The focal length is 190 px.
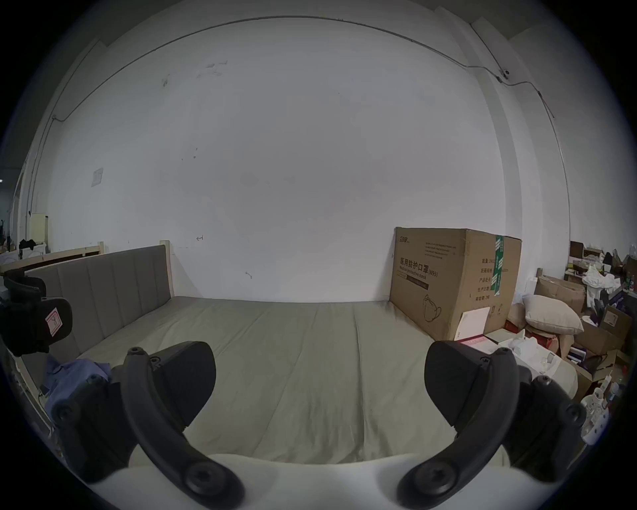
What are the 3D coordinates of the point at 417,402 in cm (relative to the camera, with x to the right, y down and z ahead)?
(27.1, 40.0, 36.4)

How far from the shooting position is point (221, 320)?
812mm

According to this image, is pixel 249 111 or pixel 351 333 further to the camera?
pixel 249 111

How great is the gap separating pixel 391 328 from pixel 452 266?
1.302 ft

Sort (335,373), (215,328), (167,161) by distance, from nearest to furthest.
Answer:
(335,373) → (215,328) → (167,161)

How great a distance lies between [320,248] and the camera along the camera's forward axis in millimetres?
1118

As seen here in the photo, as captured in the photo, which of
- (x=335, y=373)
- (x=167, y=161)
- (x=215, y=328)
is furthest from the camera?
(x=167, y=161)

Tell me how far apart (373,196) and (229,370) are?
3.741 feet

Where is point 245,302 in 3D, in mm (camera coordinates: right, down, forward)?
(-447, 285, 1072)

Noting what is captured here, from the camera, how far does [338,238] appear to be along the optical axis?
111.9cm

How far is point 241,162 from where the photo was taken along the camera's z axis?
1001mm

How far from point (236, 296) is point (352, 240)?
0.807 m

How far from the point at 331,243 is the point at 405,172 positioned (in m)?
0.688

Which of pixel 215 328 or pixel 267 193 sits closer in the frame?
pixel 215 328

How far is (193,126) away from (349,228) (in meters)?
1.300

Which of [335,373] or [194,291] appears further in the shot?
[194,291]

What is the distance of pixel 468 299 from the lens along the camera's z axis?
1.966 ft

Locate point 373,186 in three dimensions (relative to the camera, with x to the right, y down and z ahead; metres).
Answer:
(0.338, -0.426, 1.087)

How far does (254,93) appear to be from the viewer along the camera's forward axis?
0.926 meters

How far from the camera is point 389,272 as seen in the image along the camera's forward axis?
118.1cm

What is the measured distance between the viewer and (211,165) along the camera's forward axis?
0.984 metres

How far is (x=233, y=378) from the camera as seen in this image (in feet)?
1.475

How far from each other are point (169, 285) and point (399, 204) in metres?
1.602
